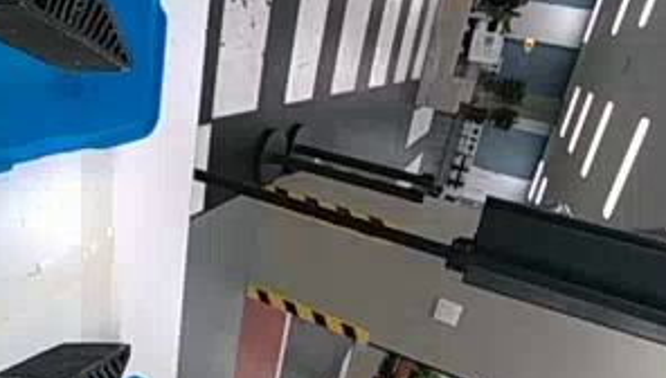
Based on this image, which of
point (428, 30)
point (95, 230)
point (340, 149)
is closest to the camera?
point (95, 230)

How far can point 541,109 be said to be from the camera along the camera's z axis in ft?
36.934

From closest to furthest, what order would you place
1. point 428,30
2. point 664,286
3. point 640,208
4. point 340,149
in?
point 664,286
point 340,149
point 640,208
point 428,30

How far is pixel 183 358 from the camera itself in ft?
8.122

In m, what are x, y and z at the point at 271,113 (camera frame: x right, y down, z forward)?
(-0.342, -0.410, 2.659)

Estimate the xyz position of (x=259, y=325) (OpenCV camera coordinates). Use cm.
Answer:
(-50.9, 94.2, 330.9)

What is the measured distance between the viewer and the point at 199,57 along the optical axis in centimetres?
64.3

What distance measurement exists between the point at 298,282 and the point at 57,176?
242.6 cm

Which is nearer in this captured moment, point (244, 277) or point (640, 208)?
point (244, 277)

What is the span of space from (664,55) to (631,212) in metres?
1.996

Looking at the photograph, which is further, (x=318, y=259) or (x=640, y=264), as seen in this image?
(x=318, y=259)

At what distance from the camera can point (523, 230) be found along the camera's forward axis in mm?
1685

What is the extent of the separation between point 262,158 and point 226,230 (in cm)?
44.0

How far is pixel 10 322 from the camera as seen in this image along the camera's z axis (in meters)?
0.459

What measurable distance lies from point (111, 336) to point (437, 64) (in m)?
7.028

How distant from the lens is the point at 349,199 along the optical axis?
111.43 inches

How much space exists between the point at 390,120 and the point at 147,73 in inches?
202.96

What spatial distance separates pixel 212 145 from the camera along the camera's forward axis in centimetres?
218.4

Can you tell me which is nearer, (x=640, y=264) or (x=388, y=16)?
(x=640, y=264)

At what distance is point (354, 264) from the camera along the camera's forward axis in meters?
2.686

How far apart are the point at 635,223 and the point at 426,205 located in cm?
325.4

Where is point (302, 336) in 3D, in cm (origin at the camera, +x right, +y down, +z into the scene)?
(-27.8, 132.3, 430.8)

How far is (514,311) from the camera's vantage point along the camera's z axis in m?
2.439
